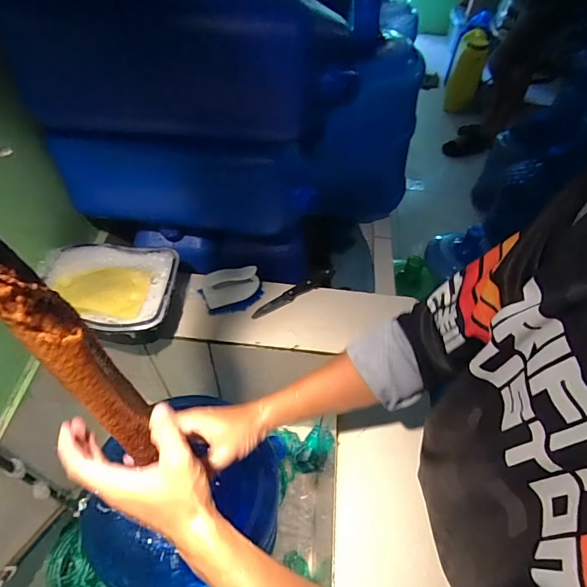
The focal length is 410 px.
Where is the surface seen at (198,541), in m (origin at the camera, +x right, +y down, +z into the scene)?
(-0.078, 0.204, 0.336)

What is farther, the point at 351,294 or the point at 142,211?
the point at 351,294

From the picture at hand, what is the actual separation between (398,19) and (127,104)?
879 millimetres

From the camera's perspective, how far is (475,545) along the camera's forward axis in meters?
0.352

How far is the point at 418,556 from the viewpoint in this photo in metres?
0.504

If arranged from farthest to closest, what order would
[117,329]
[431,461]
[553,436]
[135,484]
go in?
[117,329]
[431,461]
[135,484]
[553,436]

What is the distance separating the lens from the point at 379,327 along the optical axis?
69.4 centimetres

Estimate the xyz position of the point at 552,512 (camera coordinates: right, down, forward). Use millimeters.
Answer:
(168, 142, 265)

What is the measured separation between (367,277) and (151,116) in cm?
69.3

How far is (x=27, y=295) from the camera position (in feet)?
0.783

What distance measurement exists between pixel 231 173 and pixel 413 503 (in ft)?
1.755

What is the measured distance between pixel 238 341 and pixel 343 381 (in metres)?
0.253

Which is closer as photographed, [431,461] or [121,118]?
[431,461]

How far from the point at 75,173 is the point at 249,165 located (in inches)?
10.54

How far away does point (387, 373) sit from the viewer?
45.7 centimetres

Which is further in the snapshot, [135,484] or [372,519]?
[372,519]

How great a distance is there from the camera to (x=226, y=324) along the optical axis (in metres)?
0.701

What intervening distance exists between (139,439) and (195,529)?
0.101 meters

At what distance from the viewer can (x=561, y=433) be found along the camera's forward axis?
9.98 inches

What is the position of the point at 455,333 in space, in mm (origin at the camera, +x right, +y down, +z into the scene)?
(157, 39, 397)

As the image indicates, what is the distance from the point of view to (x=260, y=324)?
0.704 meters

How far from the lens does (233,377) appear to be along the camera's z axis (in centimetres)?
79.6

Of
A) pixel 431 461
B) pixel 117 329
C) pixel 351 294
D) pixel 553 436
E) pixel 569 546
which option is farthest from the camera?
pixel 351 294
